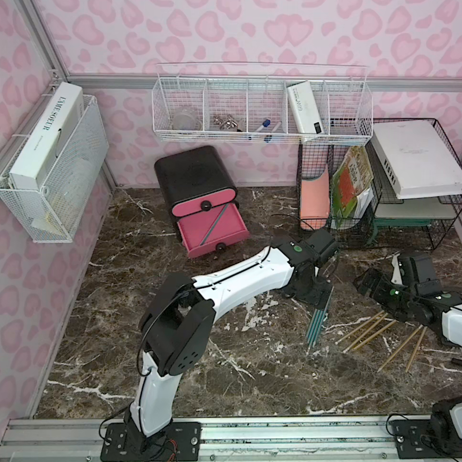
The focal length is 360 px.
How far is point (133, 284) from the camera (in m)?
0.999
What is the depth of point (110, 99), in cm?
103.5
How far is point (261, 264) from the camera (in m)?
0.592
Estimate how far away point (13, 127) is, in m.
0.803
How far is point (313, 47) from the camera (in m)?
0.924
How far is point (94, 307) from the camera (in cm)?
95.6
